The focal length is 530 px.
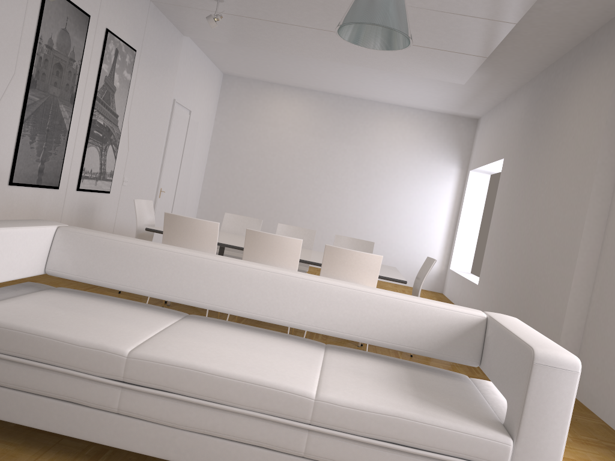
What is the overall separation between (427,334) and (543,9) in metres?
4.01

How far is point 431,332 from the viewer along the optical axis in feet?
8.52

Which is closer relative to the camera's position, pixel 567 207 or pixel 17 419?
pixel 17 419

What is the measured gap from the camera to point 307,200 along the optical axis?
10759 millimetres

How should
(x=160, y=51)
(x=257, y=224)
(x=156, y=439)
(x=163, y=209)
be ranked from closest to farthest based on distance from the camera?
(x=156, y=439)
(x=257, y=224)
(x=160, y=51)
(x=163, y=209)

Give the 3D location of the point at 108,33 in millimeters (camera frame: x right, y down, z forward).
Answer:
(-2148, -2008, 5744)

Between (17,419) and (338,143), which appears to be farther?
(338,143)

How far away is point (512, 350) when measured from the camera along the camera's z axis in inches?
85.5

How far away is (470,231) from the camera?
10.3 metres

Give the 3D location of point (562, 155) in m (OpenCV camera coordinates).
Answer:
(2.69, -0.67, 5.63)

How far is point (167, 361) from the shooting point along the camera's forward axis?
2.07 metres

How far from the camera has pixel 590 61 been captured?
17.7ft

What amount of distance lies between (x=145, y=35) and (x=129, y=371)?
5.59 metres

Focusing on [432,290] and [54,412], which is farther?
[432,290]

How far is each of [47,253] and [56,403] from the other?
0.91 metres

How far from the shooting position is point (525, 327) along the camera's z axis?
7.96 feet

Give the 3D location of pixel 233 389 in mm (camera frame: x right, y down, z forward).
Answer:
(-284, 653, 2037)

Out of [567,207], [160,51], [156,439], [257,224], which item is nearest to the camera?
[156,439]

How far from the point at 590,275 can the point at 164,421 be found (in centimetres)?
411

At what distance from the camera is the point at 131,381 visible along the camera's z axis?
6.81 ft

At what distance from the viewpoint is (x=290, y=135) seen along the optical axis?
1078 centimetres

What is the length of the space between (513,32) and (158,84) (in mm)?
4583

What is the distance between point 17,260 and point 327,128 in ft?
28.3
